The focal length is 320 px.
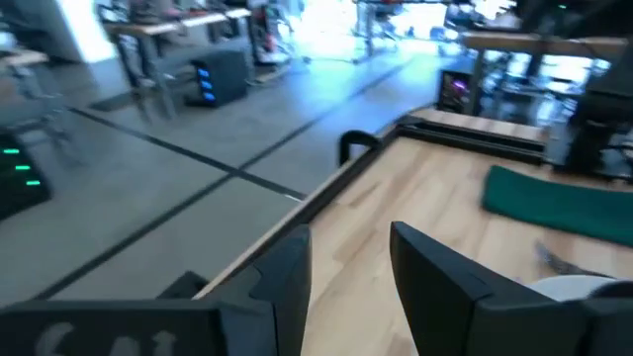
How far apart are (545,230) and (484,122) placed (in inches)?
14.95

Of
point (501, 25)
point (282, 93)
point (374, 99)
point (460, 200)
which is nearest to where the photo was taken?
point (460, 200)

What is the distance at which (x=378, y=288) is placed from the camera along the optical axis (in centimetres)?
41.8

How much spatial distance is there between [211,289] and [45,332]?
403mm

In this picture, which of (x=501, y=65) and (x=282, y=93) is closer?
(x=501, y=65)

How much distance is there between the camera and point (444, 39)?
448.2cm

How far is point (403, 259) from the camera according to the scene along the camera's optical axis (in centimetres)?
9.3

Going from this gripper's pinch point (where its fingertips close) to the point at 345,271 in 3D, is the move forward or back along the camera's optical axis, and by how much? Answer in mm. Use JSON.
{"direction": "forward", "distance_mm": 335}

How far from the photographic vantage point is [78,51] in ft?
15.605

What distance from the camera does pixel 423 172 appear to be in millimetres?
639

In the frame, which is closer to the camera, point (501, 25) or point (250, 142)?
point (501, 25)

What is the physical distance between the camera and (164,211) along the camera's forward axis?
201.8 cm

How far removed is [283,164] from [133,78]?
7.708 ft

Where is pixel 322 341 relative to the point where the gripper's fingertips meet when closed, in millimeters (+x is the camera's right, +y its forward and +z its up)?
(-6, 252, -163)

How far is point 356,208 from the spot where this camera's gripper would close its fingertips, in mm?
452

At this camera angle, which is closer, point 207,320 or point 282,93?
point 207,320

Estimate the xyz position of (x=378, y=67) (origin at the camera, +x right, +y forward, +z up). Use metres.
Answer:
(0.820, 4.473, 1.590)

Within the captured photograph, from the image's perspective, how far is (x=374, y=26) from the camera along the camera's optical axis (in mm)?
4876

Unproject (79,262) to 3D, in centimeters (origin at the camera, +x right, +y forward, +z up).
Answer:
(-127.1, 167.9, -43.0)

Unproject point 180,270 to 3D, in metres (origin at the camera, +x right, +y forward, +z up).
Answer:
(-0.694, 1.589, -0.444)

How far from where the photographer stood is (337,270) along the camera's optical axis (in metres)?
0.447

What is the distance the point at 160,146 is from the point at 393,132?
8.485 feet

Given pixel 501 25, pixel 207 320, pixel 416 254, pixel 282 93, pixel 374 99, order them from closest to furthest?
pixel 207 320 → pixel 416 254 → pixel 501 25 → pixel 374 99 → pixel 282 93

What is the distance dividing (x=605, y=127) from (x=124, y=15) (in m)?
3.864

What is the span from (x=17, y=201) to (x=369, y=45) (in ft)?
14.715

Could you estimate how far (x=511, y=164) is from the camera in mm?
643

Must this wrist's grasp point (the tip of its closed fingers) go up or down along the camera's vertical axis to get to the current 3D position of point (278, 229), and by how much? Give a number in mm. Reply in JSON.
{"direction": "down", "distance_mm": 55}
